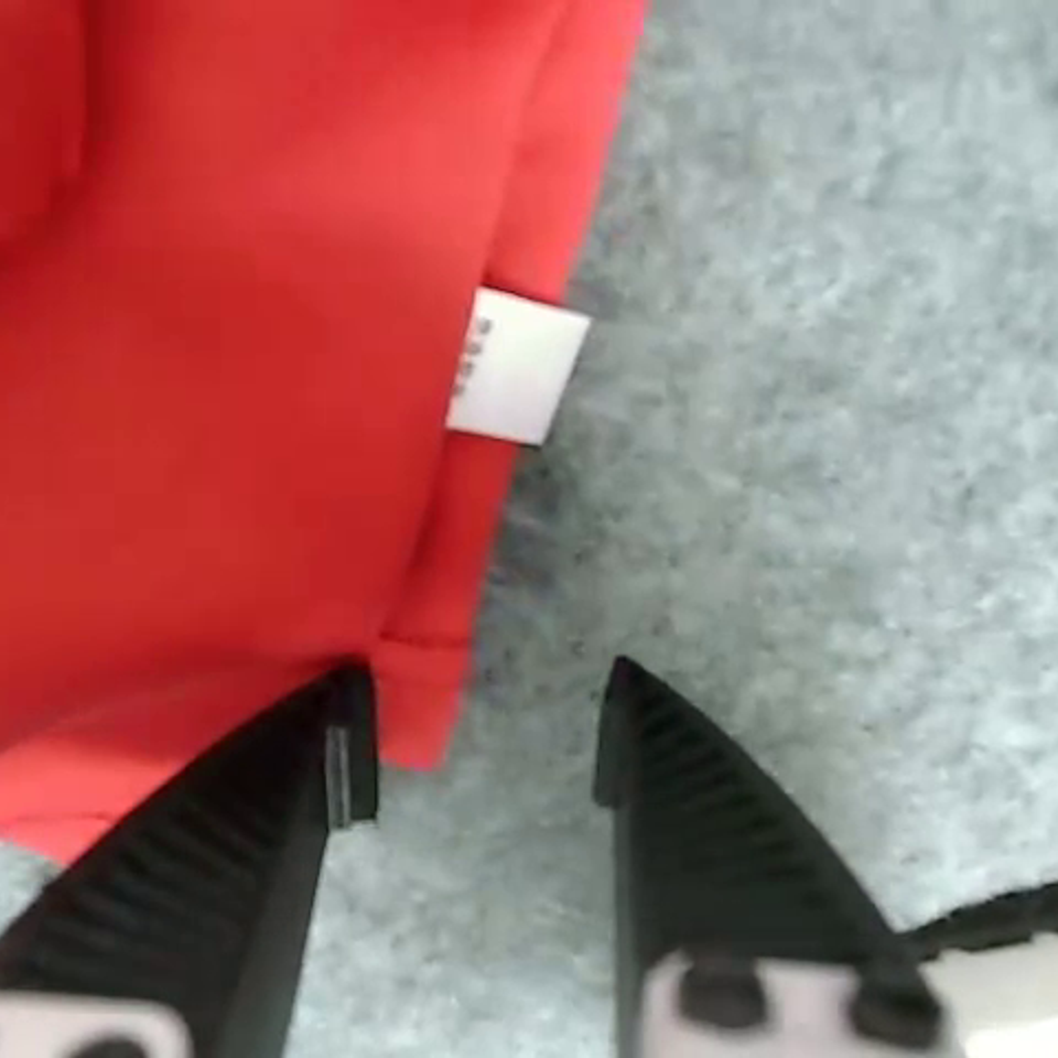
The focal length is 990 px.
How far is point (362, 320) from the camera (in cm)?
10.2
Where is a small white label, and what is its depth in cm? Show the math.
Pixel: (514, 364)
Edges: (501, 440), (534, 303)
Size in the image = √((534 − 501)² + (440 − 303)²) = 141 px
Physical size ≈ 1.6 cm
Depth = focal length × physical size ÷ size in the image = 990 × 1.6 ÷ 141 = 11.2 cm
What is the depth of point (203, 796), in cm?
10.3
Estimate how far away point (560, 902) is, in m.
0.153
